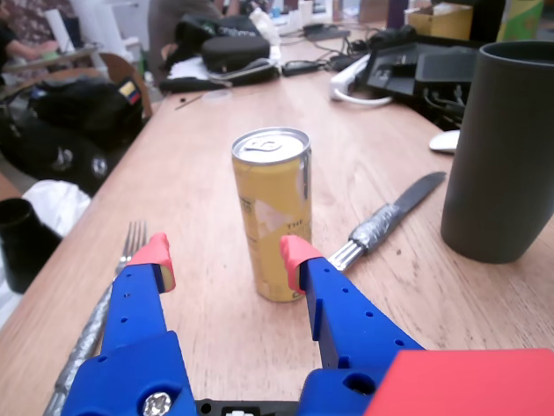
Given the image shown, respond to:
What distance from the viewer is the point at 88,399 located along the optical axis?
5.7cm

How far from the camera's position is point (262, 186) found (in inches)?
6.89

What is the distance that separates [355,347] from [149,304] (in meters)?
0.061

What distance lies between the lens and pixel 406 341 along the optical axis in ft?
0.268

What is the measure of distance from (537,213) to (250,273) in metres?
0.204

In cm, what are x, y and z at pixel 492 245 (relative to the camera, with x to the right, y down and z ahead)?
(15.4, 2.8, 23.3)

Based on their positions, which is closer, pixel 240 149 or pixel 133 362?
pixel 133 362

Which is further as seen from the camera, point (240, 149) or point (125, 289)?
point (240, 149)

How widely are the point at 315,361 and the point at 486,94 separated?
0.190 m

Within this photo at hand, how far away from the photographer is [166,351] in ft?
0.232

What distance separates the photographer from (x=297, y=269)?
12.3 cm

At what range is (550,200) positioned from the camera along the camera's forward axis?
207 mm

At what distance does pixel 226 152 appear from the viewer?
467mm

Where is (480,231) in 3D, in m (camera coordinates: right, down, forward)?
(0.144, 0.017, 0.231)

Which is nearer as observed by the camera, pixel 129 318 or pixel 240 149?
pixel 129 318

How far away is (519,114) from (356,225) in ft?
0.483

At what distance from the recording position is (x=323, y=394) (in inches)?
2.41
